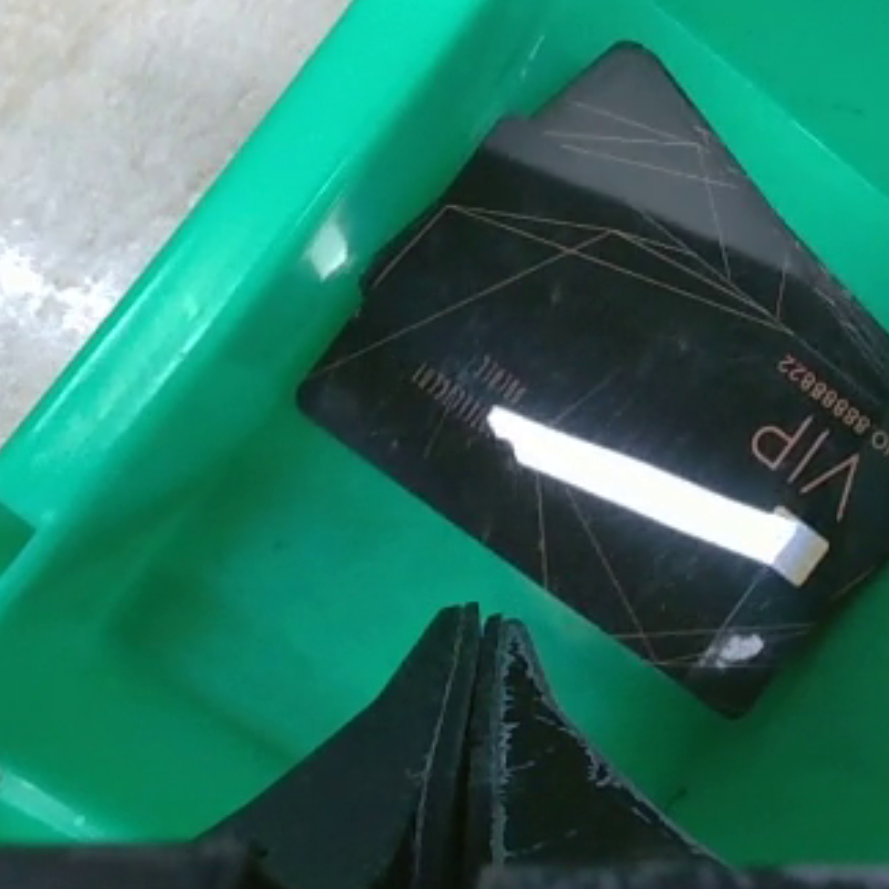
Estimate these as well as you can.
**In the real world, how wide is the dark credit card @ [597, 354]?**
I'd put it at 8.7 centimeters.

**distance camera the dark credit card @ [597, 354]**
15.9 centimeters from the camera.

